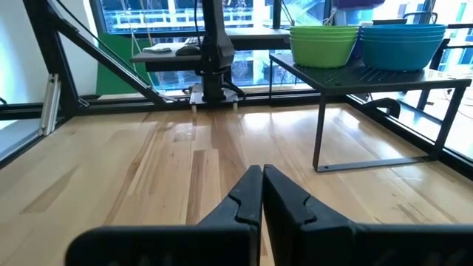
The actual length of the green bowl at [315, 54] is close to 10.1 cm.
